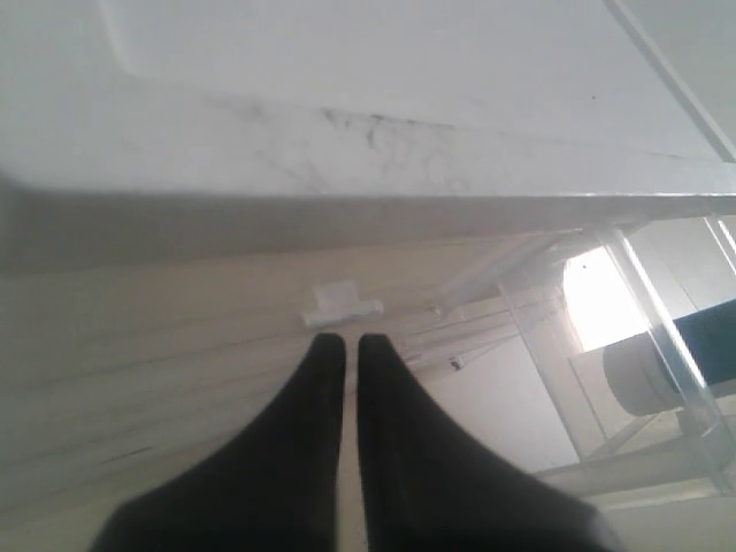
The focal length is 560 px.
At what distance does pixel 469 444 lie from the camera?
0.076m

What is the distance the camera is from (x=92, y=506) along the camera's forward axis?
0.247 metres

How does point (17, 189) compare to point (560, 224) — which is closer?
point (17, 189)

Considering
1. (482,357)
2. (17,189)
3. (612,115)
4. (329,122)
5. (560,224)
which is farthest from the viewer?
(482,357)

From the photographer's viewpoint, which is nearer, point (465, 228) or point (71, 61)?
point (71, 61)

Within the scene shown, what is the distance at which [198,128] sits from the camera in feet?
0.238

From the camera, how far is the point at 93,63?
67 millimetres

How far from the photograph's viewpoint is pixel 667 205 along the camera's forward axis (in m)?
0.193

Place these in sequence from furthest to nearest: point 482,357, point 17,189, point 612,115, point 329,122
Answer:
point 482,357 > point 612,115 > point 329,122 > point 17,189

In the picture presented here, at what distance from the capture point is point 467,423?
0.425 metres

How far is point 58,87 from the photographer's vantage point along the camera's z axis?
0.062 metres

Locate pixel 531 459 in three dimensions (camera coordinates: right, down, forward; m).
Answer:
(0.129, 0.162, 0.442)

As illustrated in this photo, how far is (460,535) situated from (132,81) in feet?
0.203

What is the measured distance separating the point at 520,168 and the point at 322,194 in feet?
0.203

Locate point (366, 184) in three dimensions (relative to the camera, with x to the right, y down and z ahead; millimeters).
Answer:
(0, -10, 89)

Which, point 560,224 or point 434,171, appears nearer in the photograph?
point 434,171

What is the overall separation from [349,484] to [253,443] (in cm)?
29.7

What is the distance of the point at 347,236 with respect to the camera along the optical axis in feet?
0.314

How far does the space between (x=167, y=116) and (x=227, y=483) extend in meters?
0.044

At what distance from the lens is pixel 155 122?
0.069 metres

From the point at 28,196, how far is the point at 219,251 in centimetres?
2.7

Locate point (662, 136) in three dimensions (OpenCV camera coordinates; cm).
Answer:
(13.4, -5.2, 25.8)
